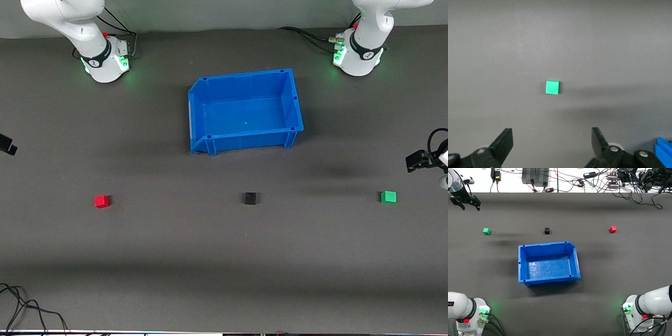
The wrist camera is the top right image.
Input: Tell me the width of the green cube at pixel (552, 87) in the real world. Report lengths in centimetres. No need to be exact.
Output: About 4 cm
Input: What depth does the camera see the green cube at pixel (552, 87) at? Report lengths in centimetres. No need to be exact.
Output: About 39 cm
